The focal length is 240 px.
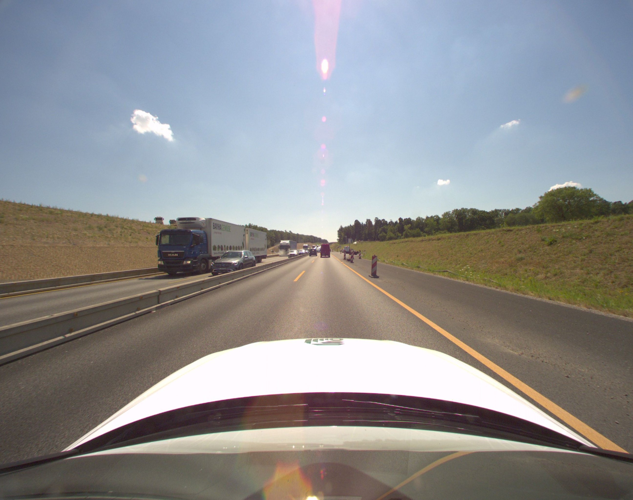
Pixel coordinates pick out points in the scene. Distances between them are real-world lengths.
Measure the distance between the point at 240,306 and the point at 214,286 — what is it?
380cm

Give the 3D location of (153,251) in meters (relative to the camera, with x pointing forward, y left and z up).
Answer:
(52.94, 37.42, -0.55)

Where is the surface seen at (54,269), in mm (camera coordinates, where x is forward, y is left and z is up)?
(30244, 34007, -2672)

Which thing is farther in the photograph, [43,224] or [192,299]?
[43,224]

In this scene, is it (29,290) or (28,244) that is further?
(28,244)

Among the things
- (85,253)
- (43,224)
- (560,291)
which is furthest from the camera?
(43,224)

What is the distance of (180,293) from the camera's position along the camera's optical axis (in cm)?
746

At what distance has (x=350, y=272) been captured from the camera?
16456mm

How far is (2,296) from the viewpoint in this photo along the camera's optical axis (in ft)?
28.0

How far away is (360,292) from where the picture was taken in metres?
8.56

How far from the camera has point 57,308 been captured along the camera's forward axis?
6.72 m

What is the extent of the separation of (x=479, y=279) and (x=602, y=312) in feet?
20.8

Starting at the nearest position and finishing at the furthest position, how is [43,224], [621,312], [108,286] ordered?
1. [621,312]
2. [108,286]
3. [43,224]

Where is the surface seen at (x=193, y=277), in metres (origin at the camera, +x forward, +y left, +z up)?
(14.17, 7.64, -1.74)

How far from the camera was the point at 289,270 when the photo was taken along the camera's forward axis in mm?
18955

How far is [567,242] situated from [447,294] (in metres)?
9.41

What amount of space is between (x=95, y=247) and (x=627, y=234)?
59.8 meters

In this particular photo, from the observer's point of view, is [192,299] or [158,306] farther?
[192,299]

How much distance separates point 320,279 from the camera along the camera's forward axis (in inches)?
495

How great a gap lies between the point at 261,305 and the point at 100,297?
628 centimetres

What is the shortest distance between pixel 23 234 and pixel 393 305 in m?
57.3

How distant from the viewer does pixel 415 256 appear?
2774 centimetres

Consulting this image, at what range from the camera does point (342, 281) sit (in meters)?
11.8
